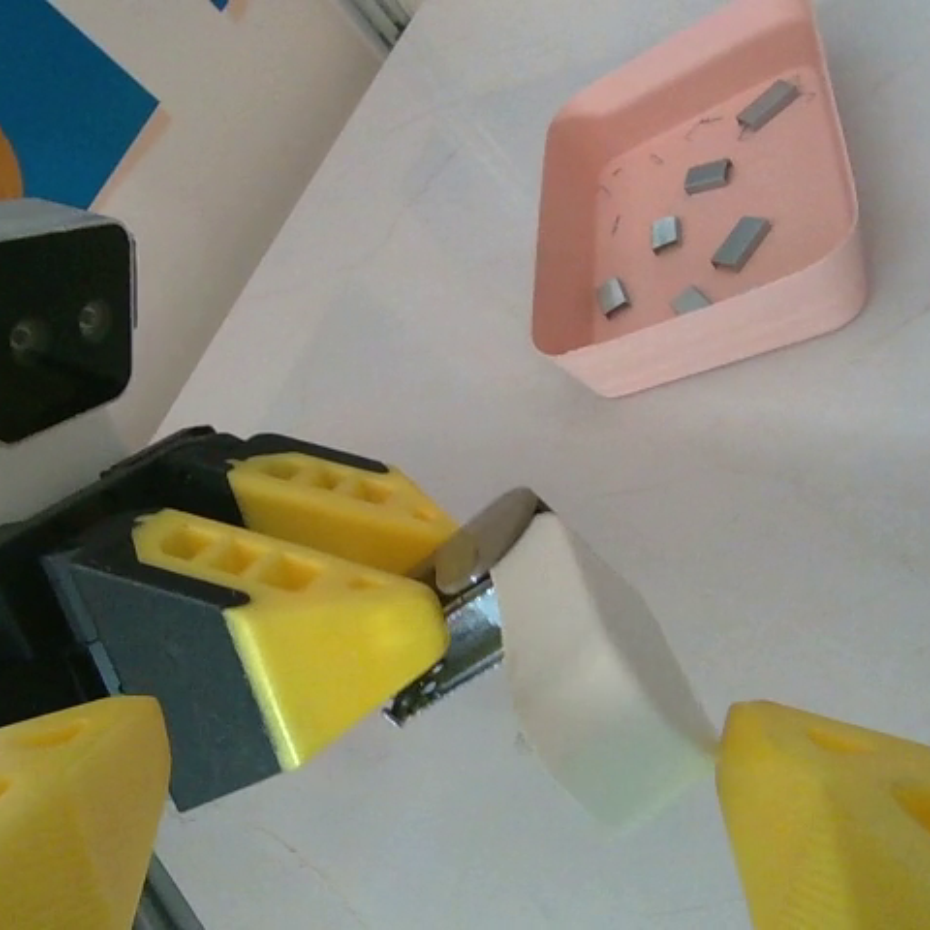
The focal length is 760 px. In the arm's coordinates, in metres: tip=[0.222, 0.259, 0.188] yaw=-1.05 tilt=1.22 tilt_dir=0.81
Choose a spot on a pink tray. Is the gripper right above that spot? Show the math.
Pink tray: pixel (657, 117)
Where the gripper would land: (839, 906)
Error right in the image ≈ 0.022 m (measured parallel to the ground, though from here the point appears left of the landing spot)
Error up in the image ≈ 0.360 m
Image right, in the arm's axes = (cos(yaw), sin(yaw)) = (cos(-1.05), sin(-1.05)) = (0.498, -0.867)
Image up, in the arm's axes = (-sin(yaw), cos(yaw)) = (0.867, 0.498)
Move = error right * image right + error up * image up = 0.022 * (0.498, -0.867) + 0.360 * (0.867, 0.498) = (0.323, 0.160) m
Goal = tip + move = (0.222, 0.259) + (0.323, 0.160) = (0.545, 0.419) m
Distance to move = sqrt(0.323^2 + 0.160^2) = 0.360 m
Lined up (within 0.02 m)? 0.360 >= 0.02, so no
